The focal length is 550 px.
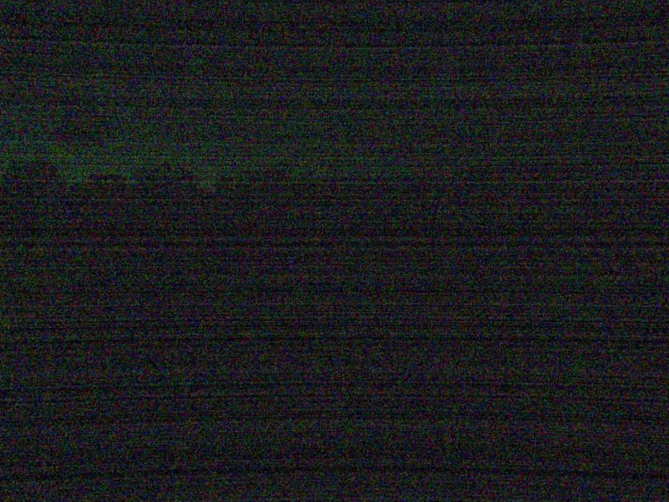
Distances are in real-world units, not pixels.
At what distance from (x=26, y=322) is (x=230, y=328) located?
389cm

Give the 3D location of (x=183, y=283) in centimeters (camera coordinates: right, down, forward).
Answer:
(-492, 101, 1818)

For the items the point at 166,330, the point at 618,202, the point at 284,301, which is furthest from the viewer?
the point at 618,202

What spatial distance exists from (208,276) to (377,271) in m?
6.62

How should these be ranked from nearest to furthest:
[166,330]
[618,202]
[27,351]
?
1. [27,351]
2. [166,330]
3. [618,202]

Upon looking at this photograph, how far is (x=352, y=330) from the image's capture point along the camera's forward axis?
8.58 metres

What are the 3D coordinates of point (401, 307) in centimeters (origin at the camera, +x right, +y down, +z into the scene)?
(145, 117, 1188)

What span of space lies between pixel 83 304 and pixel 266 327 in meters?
5.10

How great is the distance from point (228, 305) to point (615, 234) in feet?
147

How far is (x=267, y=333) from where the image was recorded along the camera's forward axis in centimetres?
823

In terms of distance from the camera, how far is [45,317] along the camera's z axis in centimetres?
995

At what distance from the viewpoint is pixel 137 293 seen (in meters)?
15.5

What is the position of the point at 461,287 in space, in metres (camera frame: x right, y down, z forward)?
(3.47, 0.95, 14.83)

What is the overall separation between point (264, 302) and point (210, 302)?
1.45m

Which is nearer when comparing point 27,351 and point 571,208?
point 27,351

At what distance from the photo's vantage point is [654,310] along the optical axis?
11.1m

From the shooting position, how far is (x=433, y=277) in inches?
707

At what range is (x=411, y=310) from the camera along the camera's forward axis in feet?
37.4

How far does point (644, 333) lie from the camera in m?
8.52

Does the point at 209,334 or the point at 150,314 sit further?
the point at 150,314

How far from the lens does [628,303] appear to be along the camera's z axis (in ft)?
39.8

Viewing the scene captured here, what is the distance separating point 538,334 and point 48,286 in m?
15.4

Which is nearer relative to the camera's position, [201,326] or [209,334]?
[209,334]
